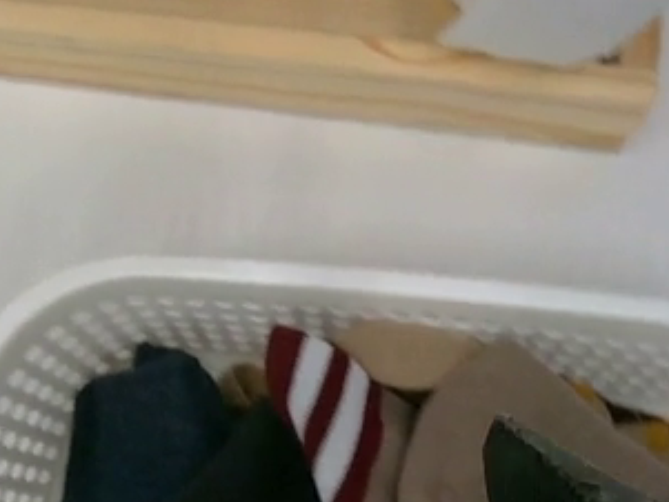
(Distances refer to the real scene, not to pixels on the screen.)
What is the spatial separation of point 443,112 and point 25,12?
0.20 m

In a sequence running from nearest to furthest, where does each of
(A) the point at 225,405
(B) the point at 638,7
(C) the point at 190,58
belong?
(B) the point at 638,7
(A) the point at 225,405
(C) the point at 190,58

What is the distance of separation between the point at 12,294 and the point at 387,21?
23.0cm

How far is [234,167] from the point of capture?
0.43m

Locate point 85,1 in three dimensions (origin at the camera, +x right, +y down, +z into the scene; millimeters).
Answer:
(-131, -131, 454)

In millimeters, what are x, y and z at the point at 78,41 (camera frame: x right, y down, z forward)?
(-118, -97, 399)

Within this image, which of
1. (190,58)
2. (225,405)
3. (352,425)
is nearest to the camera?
(352,425)

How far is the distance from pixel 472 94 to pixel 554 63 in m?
0.05

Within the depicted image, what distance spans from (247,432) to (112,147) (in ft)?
0.59

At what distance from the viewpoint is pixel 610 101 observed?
38.9 centimetres

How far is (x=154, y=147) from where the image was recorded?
1.420ft

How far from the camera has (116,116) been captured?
0.44 metres

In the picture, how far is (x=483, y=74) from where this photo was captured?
0.39m

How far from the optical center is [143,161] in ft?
1.41

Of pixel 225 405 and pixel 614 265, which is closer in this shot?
pixel 225 405

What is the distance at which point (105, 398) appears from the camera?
34.9cm

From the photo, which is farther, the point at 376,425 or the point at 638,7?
the point at 376,425

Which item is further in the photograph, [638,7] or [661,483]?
[661,483]

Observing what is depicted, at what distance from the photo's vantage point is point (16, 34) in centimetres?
40.0

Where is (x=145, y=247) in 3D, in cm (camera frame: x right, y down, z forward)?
(-9.2, -0.1, 41.6)

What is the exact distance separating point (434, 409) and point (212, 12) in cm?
24.2

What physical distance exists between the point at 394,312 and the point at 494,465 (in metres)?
0.19

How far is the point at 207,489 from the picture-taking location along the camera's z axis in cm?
31.1
